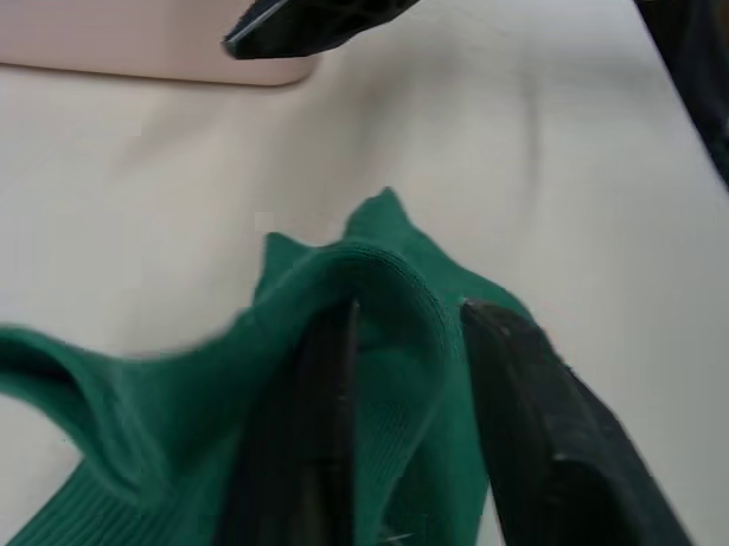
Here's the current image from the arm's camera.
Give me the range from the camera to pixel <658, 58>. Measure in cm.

Somewhere near 32.0 centimetres.

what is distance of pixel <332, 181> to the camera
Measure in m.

It's roughly 0.219 metres from the lens.

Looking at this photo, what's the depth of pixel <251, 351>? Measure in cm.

It's 7.3 centimetres away.

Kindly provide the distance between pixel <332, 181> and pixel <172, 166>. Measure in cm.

About 7.8 centimetres apart.

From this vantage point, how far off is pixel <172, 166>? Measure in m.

About 0.227 metres from the camera.

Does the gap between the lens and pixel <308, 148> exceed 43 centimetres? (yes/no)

No

